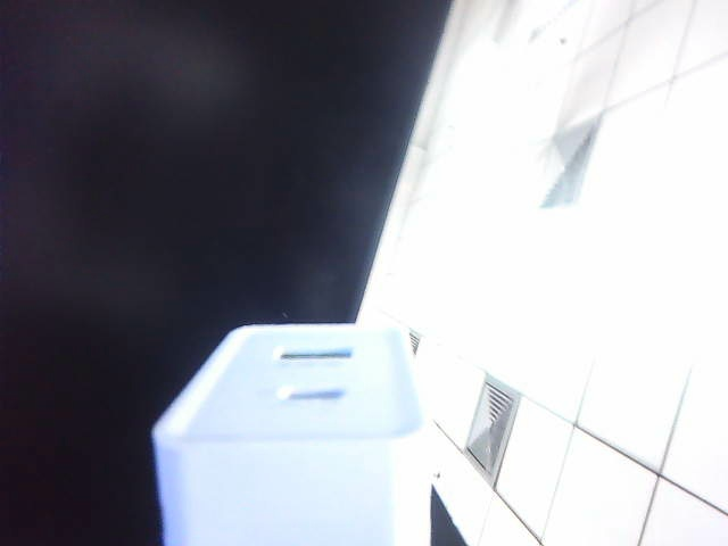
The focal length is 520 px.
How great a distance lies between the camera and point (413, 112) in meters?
0.359

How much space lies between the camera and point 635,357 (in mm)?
1946

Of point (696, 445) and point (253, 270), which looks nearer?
point (253, 270)

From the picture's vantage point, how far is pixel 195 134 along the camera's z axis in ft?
1.126

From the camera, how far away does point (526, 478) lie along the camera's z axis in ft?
7.514

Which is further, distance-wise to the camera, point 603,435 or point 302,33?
point 603,435

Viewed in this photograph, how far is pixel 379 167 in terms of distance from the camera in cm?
35.6

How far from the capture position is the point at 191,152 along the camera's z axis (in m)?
0.343

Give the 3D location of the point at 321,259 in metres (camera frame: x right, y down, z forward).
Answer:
(-0.034, -0.008, 0.353)

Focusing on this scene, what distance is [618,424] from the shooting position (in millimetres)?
1918

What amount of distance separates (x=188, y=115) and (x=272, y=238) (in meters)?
0.097

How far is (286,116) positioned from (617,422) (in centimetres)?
195.8

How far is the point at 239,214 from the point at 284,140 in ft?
0.193

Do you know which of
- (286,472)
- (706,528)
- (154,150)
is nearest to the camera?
(286,472)

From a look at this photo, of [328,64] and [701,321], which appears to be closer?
[328,64]

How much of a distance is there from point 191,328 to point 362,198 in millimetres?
144

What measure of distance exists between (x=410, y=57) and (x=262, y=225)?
0.506 ft

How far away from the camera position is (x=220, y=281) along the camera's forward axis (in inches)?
13.61

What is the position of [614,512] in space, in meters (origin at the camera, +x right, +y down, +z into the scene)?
(0.843, 0.832, 1.794)

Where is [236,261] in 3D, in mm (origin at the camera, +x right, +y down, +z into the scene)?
(-90, -7, 347)

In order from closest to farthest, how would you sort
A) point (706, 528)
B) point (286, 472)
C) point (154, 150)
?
point (286, 472)
point (154, 150)
point (706, 528)

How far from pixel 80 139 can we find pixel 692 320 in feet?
6.404

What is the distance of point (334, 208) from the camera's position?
0.354 meters
